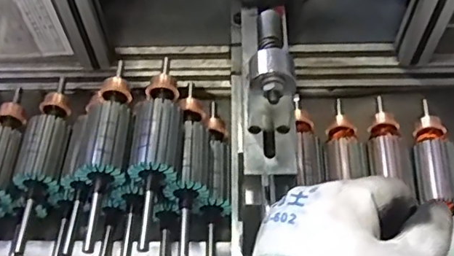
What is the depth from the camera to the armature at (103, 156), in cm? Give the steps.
Opposite edges: (106, 79), (91, 252)
Actual size across the line of sight ≈ 18.7 cm
Apparent size = √((106 - 91)² + (252 - 79)²) = 174 px
Focal length ≈ 520 px
Distance from the camera = focal length × actual size / apparent size = 520 × 18.7 / 174 = 55.9 cm
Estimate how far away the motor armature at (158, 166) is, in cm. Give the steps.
Opposite edges: (164, 57), (145, 251)
Actual size across the line of sight ≈ 21.5 cm
Apparent size = √((164 - 145)² + (251 - 57)²) = 195 px
Distance from the camera = focal length × actual size / apparent size = 520 × 21.5 / 195 = 57.3 cm
